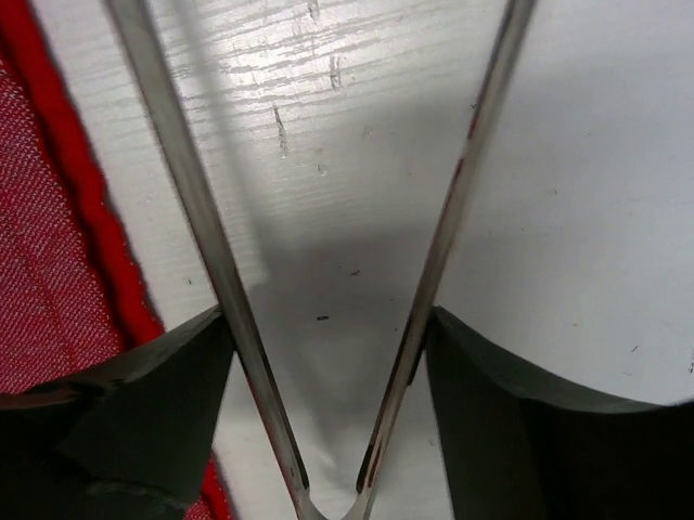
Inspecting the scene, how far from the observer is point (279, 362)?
0.169 metres

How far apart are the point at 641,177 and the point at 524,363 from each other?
91mm

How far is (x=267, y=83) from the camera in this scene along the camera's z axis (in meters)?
0.133

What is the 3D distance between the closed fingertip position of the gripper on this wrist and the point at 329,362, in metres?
0.028

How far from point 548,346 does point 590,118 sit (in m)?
0.083

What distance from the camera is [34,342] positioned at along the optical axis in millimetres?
158

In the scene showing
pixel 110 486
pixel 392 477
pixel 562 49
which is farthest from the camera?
pixel 392 477

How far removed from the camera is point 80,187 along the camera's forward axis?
141 millimetres

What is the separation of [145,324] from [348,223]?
8.6 cm

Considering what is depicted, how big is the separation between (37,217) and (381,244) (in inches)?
4.60

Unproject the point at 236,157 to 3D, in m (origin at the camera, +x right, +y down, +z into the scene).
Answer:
(-0.037, -0.036, 0.141)

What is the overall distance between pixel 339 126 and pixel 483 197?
0.054m

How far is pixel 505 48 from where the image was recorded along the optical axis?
0.419 ft

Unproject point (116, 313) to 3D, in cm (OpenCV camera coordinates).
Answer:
(-8.4, 1.7, 15.4)

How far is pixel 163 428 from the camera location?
9.3cm

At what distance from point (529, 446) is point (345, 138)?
105 mm

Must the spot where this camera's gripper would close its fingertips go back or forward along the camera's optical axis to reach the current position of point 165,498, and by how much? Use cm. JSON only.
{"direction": "back", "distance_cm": 5.4}

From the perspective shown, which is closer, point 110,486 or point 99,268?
point 110,486

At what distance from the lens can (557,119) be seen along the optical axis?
0.441ft

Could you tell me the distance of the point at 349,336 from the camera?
0.537ft

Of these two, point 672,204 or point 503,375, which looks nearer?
point 503,375

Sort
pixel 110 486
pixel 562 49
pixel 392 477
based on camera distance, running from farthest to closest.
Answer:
pixel 392 477, pixel 562 49, pixel 110 486

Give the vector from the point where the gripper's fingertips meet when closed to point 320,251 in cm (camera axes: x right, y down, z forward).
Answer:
(-0.3, -2.2, 0.3)

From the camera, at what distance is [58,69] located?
13.2cm

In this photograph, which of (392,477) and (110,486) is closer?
(110,486)

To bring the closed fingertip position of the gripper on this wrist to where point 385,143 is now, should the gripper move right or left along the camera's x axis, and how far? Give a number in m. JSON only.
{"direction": "right", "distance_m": 0.019}

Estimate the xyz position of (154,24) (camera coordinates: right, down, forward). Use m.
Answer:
(-0.059, -0.074, 0.128)
